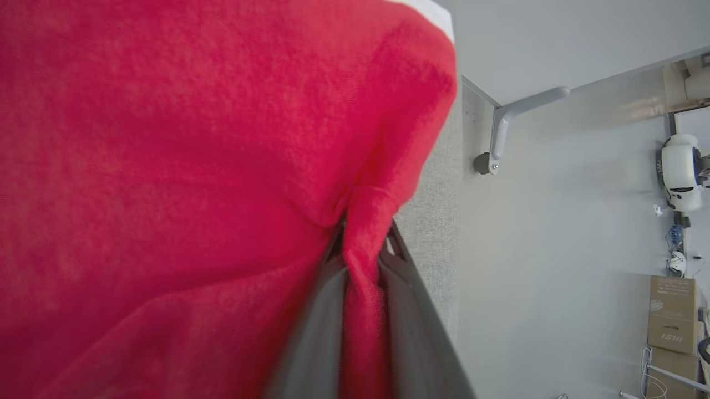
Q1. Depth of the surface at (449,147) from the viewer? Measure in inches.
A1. Roughly 8.1 in.

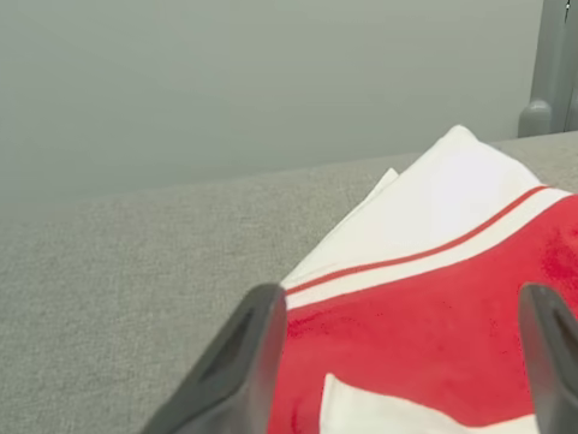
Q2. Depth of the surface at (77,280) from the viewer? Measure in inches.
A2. Roughly 11.5 in.

